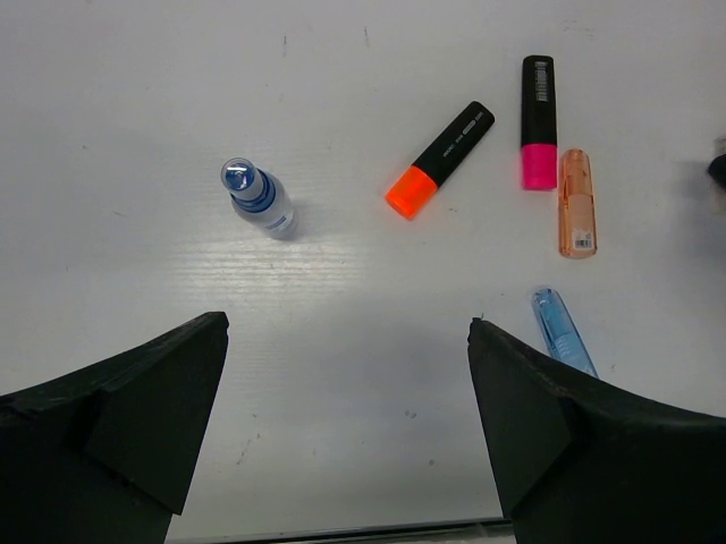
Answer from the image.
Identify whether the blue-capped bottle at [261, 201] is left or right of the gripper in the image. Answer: left
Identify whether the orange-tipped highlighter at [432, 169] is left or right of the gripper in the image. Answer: right
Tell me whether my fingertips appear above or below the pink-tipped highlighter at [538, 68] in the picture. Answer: below
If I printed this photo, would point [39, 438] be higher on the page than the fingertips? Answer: no
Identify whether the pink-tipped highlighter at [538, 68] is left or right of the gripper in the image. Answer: right
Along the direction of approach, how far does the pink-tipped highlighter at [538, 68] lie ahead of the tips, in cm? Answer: 25.9 centimetres
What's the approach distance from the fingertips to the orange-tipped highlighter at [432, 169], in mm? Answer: 190 millimetres
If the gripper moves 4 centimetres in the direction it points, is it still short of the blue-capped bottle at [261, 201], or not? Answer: yes
